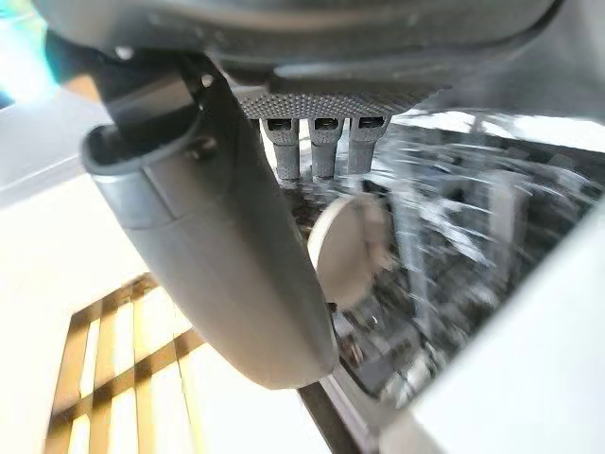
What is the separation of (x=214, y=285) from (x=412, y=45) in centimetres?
6.0

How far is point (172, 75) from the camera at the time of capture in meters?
0.046

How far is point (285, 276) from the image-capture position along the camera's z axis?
68 millimetres

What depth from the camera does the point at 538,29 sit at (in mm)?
60

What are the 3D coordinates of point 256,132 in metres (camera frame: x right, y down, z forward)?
(-0.010, -0.022, 0.063)

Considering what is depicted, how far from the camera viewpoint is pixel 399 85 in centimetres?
7.0

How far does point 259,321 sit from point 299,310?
1.0cm

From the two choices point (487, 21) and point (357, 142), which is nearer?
point (487, 21)

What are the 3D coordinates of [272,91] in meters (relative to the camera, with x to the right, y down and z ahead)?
(-0.007, -0.035, 0.071)

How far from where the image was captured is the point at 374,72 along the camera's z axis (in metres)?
0.061

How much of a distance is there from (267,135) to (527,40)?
3.95 inches

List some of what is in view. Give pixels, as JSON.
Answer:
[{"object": "upright plate", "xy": [348, 249]}]

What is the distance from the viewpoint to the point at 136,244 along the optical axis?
60 millimetres

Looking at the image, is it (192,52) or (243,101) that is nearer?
(192,52)

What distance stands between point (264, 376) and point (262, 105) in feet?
0.252

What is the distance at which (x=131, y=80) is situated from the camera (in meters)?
0.047

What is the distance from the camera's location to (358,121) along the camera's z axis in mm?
139

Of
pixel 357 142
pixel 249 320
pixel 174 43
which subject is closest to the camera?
pixel 174 43
